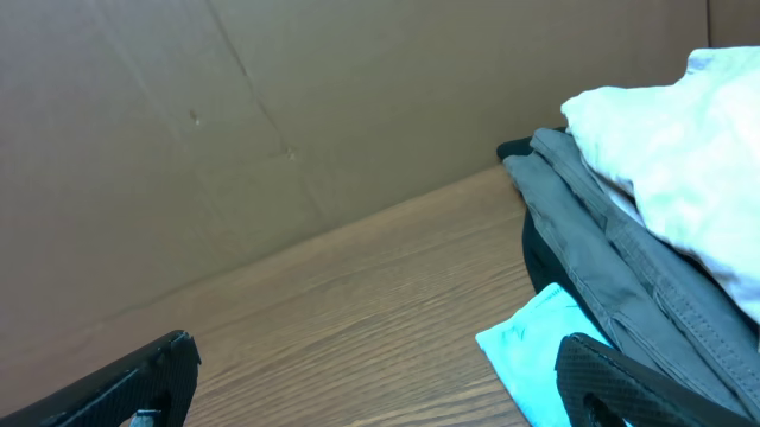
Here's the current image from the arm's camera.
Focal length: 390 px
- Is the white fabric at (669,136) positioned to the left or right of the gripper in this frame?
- Right.
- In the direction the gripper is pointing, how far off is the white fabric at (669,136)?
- Approximately 0.258m.
